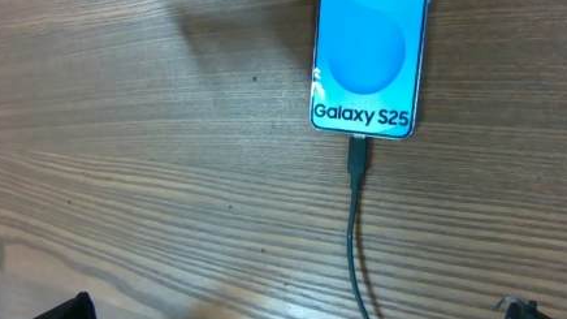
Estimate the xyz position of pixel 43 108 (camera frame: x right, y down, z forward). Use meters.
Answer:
(-0.241, -0.051, 0.432)

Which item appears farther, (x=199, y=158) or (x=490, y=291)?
(x=199, y=158)

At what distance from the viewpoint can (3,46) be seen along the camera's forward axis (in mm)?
451

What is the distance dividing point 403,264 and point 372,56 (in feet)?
0.443

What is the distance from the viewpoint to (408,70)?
0.247 m

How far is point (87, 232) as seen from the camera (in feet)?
1.390

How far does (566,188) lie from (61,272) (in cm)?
46.6

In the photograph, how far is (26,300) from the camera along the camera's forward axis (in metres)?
0.494

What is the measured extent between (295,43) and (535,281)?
0.210 m

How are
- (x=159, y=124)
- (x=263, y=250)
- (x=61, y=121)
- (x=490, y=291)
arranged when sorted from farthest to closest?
(x=61, y=121) → (x=159, y=124) → (x=263, y=250) → (x=490, y=291)

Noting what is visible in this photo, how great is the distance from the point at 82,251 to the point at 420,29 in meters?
0.380

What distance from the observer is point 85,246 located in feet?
1.407

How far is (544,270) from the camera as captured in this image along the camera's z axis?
0.764 ft

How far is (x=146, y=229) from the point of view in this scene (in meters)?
0.383

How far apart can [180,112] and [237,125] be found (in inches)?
2.22

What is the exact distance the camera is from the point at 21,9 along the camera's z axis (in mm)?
429

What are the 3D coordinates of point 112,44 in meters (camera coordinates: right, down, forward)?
(-0.148, -0.100, 0.373)

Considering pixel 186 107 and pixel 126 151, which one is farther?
pixel 126 151

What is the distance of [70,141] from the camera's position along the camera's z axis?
16.42 inches

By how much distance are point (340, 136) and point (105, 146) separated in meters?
0.231

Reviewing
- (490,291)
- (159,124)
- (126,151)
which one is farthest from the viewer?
(126,151)

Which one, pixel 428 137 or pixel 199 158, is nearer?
pixel 428 137

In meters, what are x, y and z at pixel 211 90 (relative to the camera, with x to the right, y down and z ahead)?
(-0.055, -0.053, 0.329)
